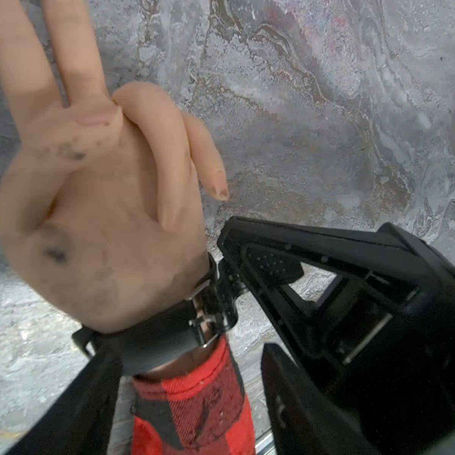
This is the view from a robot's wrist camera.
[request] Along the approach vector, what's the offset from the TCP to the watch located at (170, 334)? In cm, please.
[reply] 1.6 centimeters forward.
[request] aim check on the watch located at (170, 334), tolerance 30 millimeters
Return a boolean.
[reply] true
